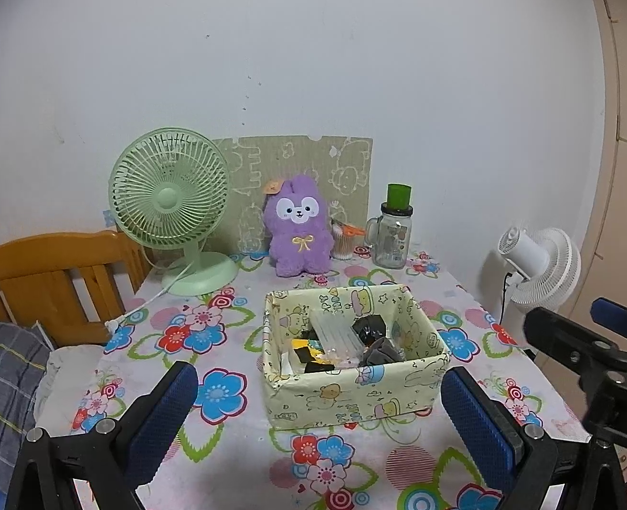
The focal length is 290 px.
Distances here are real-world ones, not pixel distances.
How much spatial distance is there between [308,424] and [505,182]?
88.8cm

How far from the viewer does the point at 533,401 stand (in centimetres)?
29.6

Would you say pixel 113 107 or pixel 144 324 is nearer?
pixel 144 324

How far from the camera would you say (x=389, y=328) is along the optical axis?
0.420 metres

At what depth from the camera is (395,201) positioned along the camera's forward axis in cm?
60.7

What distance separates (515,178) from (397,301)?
2.372ft

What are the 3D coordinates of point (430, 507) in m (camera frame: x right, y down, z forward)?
(0.118, 0.249, 0.195)

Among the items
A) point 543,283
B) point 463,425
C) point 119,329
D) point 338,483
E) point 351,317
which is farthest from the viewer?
point 543,283

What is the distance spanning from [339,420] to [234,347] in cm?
20.5

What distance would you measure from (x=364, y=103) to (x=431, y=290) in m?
0.454

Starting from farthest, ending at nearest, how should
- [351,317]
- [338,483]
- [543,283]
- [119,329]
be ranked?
[543,283] → [119,329] → [351,317] → [338,483]

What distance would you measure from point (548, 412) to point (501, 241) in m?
0.587

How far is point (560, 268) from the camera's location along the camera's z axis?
2.003 ft

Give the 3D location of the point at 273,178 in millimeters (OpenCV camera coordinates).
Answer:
(-94, -181, 670)

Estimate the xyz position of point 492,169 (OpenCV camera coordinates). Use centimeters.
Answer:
(53.8, -26.9, 74.6)

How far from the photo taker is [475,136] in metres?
0.697

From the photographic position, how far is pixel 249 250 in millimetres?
734

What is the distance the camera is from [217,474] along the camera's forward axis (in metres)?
0.234

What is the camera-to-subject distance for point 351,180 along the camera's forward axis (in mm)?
704

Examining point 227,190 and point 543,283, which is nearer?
point 227,190

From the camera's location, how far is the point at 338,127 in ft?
2.117

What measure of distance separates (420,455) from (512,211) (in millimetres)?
871

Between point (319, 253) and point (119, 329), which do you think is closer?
point (119, 329)
